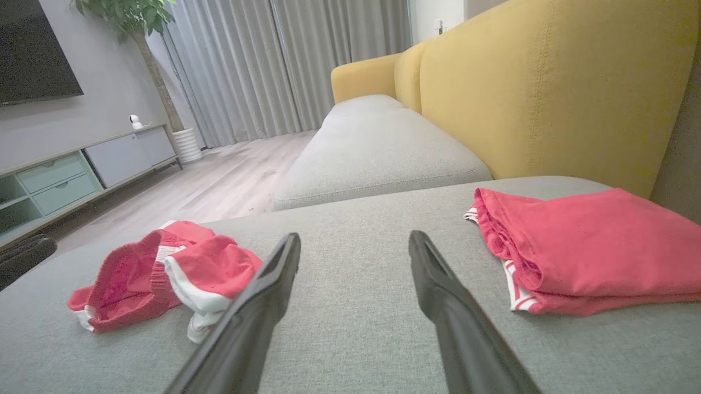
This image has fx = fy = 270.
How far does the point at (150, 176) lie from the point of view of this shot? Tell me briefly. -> Maybe 2.91 m.
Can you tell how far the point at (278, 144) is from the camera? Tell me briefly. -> I'd say 3.14 m.
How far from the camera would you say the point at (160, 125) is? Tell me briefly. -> Roughly 2.64 m from the viewpoint.
